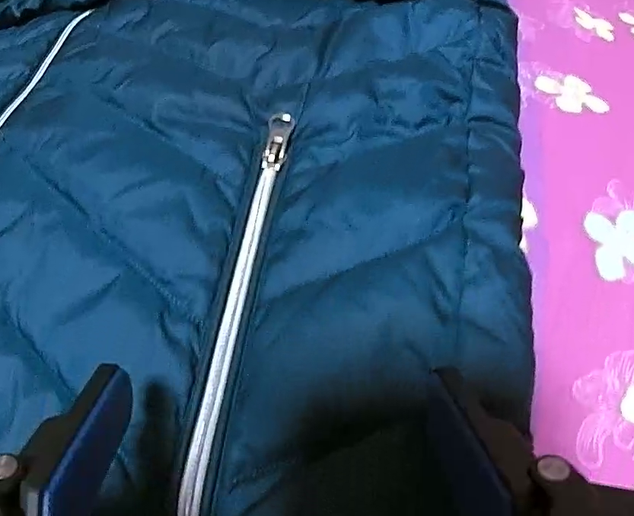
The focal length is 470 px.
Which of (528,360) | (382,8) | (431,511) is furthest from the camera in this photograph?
(382,8)

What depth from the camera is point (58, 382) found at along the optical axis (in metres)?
0.133

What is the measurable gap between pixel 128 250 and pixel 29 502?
0.355 feet

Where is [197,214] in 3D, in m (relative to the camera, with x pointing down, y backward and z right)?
(-0.016, -0.165, -0.043)

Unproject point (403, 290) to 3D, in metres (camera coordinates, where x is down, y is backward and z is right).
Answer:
(0.010, -0.139, 0.026)

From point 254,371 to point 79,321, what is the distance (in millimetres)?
63

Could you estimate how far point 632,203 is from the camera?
7.44 inches

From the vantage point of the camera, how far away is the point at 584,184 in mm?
196

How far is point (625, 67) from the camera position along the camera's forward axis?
9.68 inches

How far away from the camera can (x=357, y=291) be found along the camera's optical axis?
0.465ft

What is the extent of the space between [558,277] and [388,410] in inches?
3.86

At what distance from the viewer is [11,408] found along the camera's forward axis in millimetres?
126

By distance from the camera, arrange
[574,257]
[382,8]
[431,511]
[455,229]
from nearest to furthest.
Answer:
[431,511] < [455,229] < [574,257] < [382,8]

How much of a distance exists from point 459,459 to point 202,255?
10.6cm

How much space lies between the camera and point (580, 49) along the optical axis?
25.5 cm

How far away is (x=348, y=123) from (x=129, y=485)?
0.155 metres

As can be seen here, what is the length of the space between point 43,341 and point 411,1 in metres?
0.241

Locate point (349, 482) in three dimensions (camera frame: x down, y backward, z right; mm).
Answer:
(60, -115, 10)

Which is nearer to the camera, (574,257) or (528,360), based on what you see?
(528,360)

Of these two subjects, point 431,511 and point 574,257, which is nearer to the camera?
point 431,511

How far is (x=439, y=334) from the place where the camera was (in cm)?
13.1

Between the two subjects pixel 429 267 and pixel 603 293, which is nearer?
pixel 429 267

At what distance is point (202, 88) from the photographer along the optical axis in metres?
0.200
